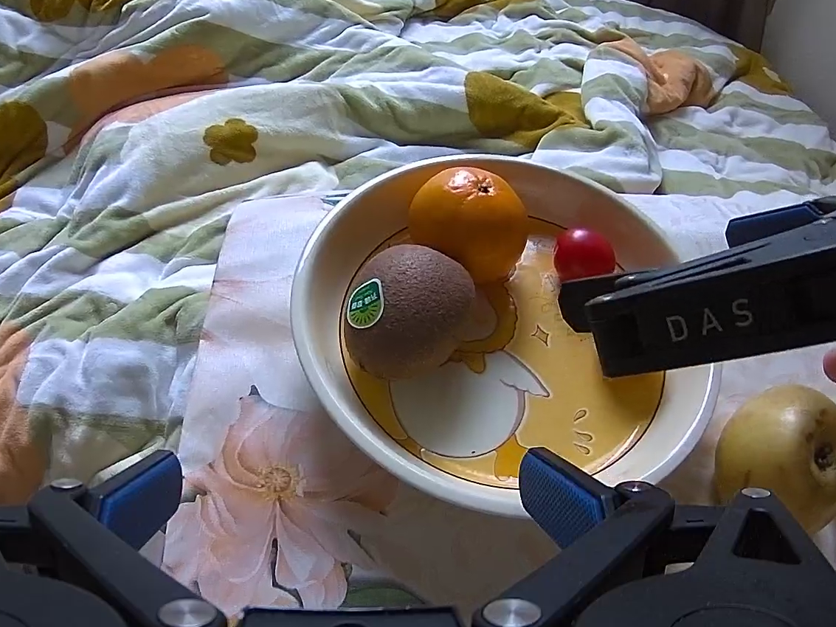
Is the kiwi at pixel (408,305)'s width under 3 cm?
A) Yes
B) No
B
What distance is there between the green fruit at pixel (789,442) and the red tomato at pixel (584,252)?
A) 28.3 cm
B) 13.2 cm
B
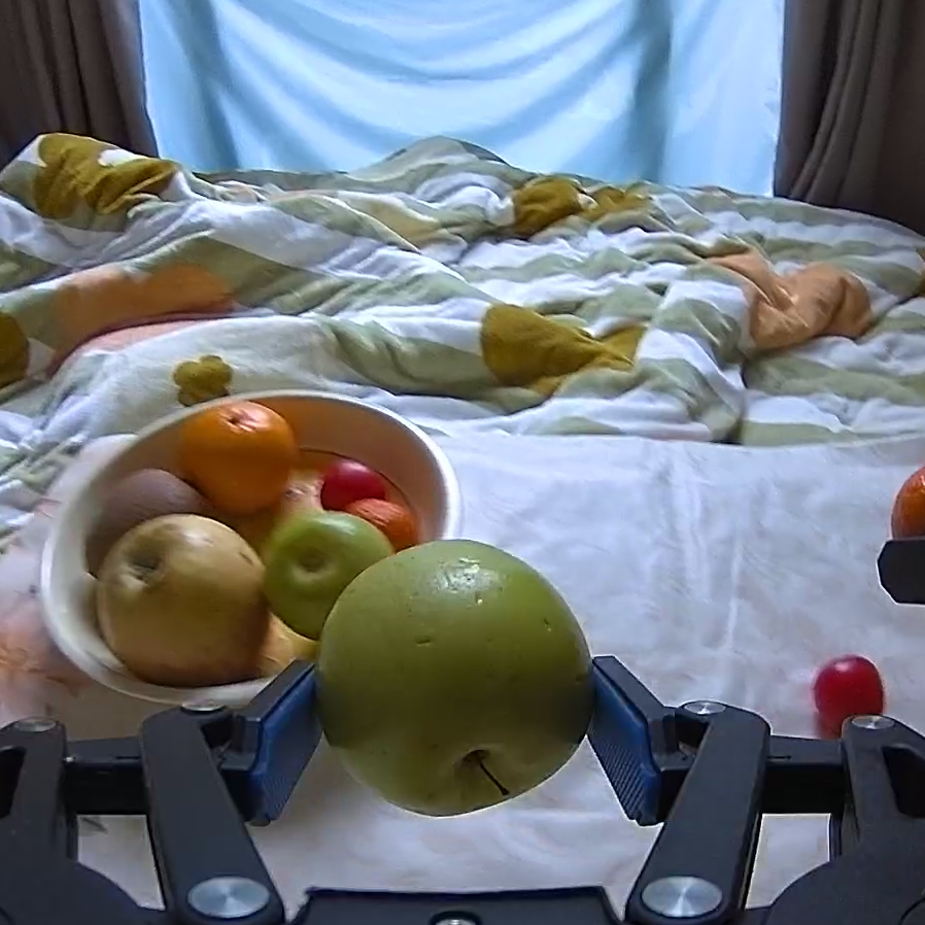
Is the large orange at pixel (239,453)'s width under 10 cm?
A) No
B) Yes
B
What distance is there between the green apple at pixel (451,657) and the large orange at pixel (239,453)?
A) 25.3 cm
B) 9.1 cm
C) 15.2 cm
A
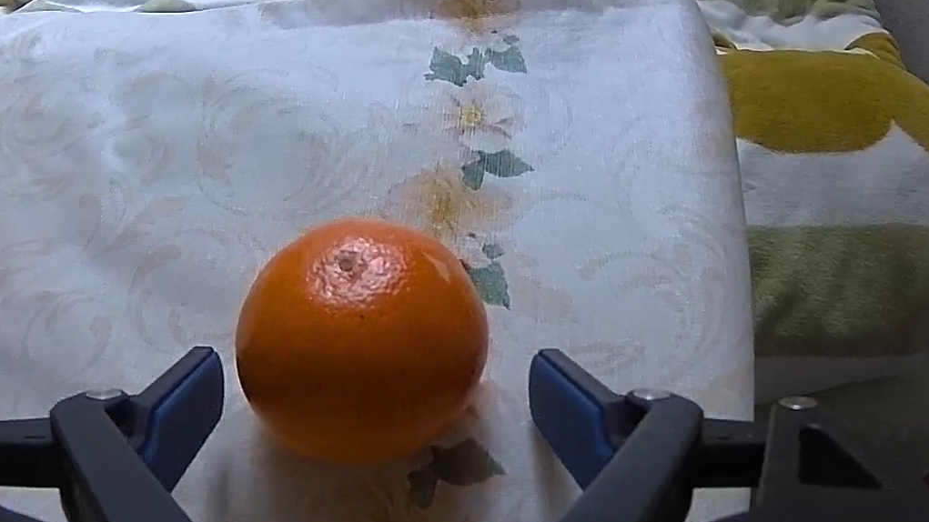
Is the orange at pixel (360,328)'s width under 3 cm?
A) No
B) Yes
A
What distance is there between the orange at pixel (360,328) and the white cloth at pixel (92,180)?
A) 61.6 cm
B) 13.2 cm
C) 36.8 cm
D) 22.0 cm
B
